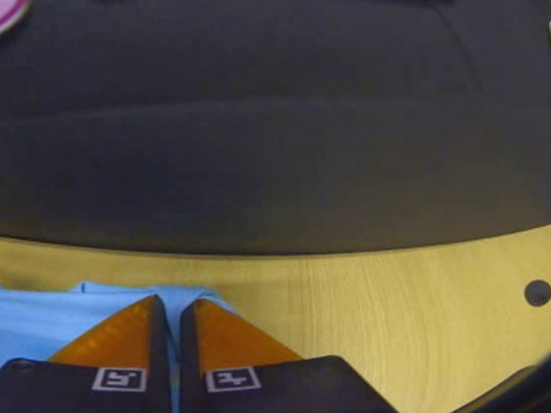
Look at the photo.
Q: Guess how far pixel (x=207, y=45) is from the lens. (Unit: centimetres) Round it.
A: 14 cm
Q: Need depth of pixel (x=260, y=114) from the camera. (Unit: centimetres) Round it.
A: 19 cm
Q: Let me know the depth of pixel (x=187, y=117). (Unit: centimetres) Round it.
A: 18 cm
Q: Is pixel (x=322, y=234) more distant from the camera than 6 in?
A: yes
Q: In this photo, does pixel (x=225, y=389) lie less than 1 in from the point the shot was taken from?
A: no
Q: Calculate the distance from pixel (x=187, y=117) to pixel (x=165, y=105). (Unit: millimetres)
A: 17 mm
